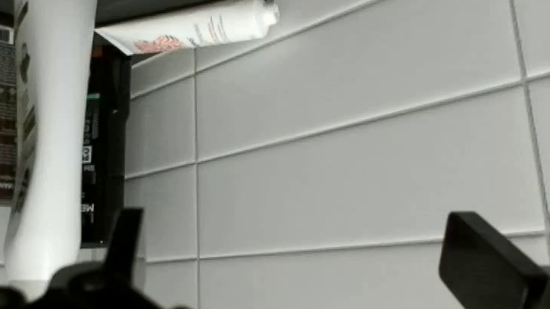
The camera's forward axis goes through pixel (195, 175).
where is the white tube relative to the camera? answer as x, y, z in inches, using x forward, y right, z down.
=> (15.1, 0.0, -4.0)
